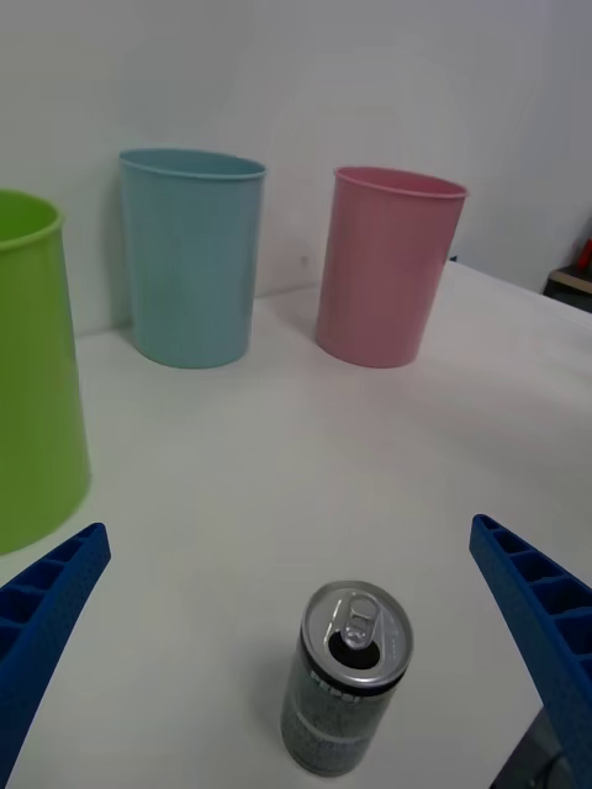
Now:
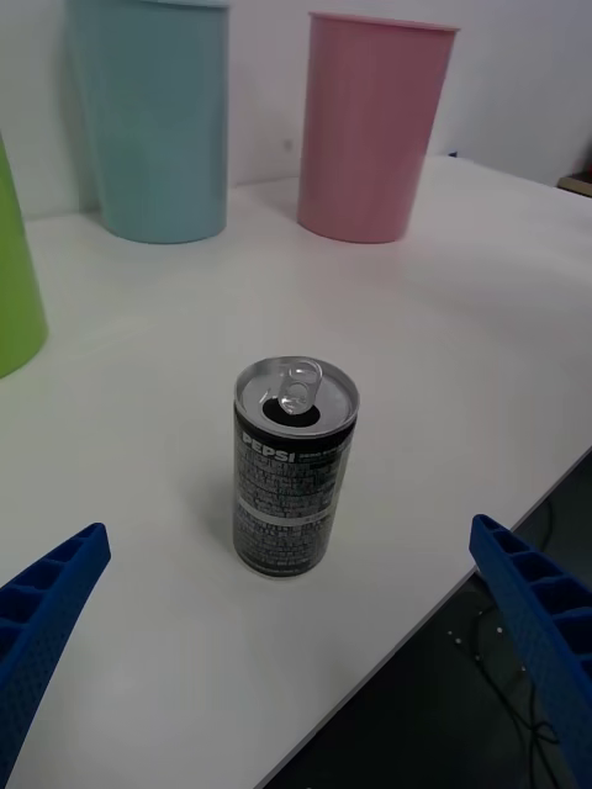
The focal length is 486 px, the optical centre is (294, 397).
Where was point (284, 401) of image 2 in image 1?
[345, 633]
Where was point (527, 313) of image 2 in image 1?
[535, 452]
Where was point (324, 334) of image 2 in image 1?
[349, 479]
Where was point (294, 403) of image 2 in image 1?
[354, 637]
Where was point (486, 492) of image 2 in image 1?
[512, 670]
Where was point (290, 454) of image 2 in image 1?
[355, 697]
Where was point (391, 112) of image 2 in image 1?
[408, 261]
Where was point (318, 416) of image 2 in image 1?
[378, 655]
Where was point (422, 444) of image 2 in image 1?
[449, 612]
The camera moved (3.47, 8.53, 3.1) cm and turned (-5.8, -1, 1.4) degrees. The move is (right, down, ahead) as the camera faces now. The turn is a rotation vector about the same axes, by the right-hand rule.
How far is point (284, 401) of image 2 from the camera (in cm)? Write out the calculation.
Same point in image 1: (345, 633)
Lens distortion: small
Corrected for the turn = (345, 633) rotated by (5.8, 1, -1.4) degrees = (356, 574)
Parallax in y = 574 − 401 = 173 px
Pixels from centre = 574 − 397 = 177 px
Depth = (focal length × move down − pixels from centre × move ahead) / parallax = (486 × 8.53 − 177 × 3.1) / 173 = (4145.58 − 548.7) / 173 = 3596.88 / 173 = 20.8 cm
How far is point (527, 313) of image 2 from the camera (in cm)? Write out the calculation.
Same point in image 1: (535, 452)
Lens distortion: small
Corrected for the turn = (535, 452) rotated by (5.8, 1, -1.4) degrees = (545, 397)
Parallax in y = 397 − 313 = 84 px
Pixels from centre = 397 − 397 = 0 px
Depth = (focal length × move down − pixels from centre × move ahead) / parallax = (486 × 8.53 − 0 × 3.1) / 84 = (4145.58 − 0) / 84 = 4145.58 / 84 = 49.4 cm
